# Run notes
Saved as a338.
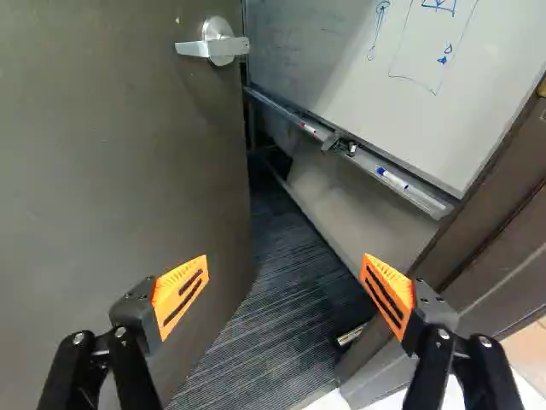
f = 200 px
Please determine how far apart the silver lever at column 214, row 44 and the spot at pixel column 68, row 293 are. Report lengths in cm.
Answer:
48 centimeters
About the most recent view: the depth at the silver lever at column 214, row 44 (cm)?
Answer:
35 centimeters
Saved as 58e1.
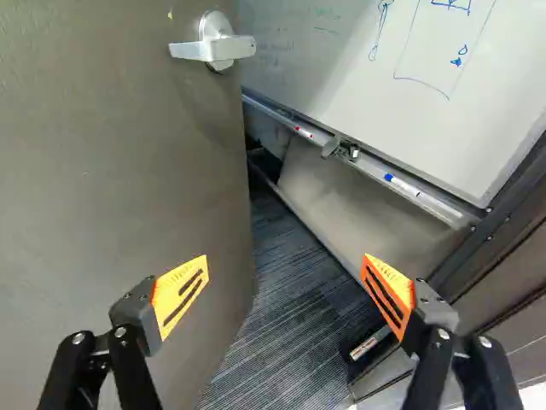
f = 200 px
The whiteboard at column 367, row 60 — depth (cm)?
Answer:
64 centimeters
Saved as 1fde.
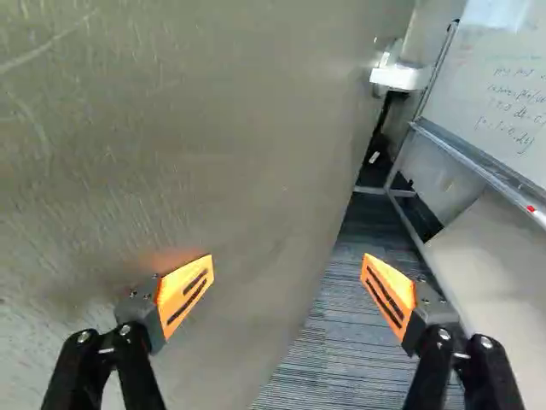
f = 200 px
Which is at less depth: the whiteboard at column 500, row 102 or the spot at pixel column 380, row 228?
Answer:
the whiteboard at column 500, row 102
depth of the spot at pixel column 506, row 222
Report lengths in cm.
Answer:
91 centimeters
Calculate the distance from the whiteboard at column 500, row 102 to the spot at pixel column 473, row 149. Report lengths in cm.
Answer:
20 centimeters
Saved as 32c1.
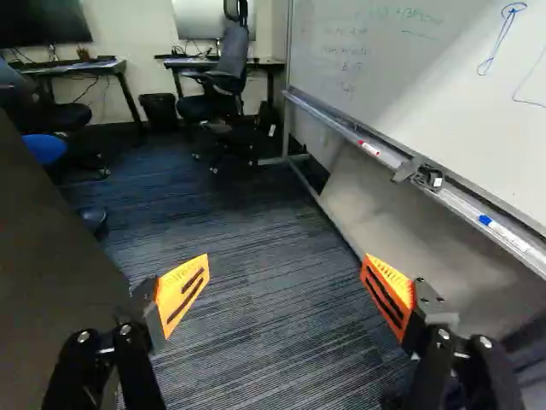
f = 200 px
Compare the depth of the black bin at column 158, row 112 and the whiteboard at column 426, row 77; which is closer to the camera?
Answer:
the whiteboard
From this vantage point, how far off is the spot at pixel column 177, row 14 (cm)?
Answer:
200 centimeters
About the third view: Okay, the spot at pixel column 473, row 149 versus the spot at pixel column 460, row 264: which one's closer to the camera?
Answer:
the spot at pixel column 473, row 149
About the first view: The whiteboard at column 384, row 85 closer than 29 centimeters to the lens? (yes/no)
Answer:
no
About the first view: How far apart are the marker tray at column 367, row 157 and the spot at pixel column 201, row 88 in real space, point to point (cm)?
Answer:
61 centimeters
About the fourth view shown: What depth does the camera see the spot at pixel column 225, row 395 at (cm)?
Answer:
74 centimeters
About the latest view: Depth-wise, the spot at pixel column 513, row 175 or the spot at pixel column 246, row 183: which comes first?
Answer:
the spot at pixel column 513, row 175
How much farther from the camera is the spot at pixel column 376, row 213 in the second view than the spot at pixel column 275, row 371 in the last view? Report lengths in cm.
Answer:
16 centimeters
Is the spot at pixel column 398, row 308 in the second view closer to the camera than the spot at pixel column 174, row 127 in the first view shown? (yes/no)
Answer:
yes
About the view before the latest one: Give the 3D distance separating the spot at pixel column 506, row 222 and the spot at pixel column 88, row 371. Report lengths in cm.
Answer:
140 centimeters
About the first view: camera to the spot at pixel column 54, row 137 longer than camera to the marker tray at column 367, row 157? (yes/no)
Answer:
no
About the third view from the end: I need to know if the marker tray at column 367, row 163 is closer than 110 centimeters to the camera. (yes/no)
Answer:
yes
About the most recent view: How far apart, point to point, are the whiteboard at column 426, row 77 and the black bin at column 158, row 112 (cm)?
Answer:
269 centimeters
